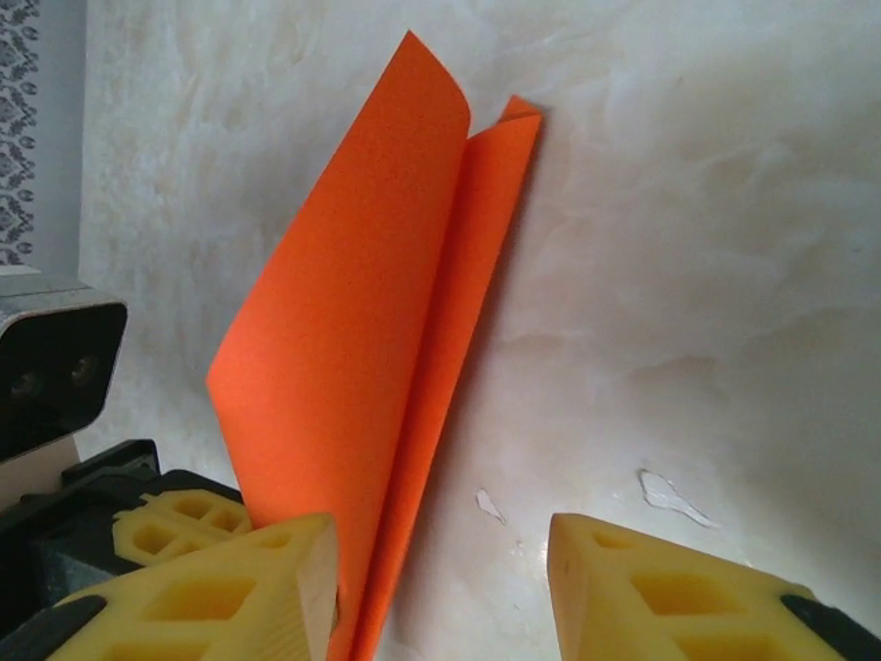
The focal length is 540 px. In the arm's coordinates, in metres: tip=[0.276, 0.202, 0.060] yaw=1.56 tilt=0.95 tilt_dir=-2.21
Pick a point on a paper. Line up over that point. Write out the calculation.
Paper: pixel (346, 372)
Where the gripper would land: (600, 494)
Error right in the image ≈ -0.041 m
Error up in the image ≈ 0.029 m
Image right, in the arm's axes = (cos(yaw), sin(yaw)) = (cos(1.56), sin(1.56)) = (0.011, 1.000)
Image up, in the arm's axes = (-sin(yaw), cos(yaw)) = (-1.000, 0.011)
Move = error right × image right + error up × image up = -0.041 × (0.011, 1.000) + 0.029 × (-1.000, 0.011) = (-0.029, -0.041) m
Goal = tip + move = (0.276, 0.202) + (-0.029, -0.041) = (0.247, 0.161) m
Distance to move = √((-0.029)² + (-0.041)²) = 0.050 m
Lined up before moving (within 0.02 m)? 0.050 ≥ 0.02, so no
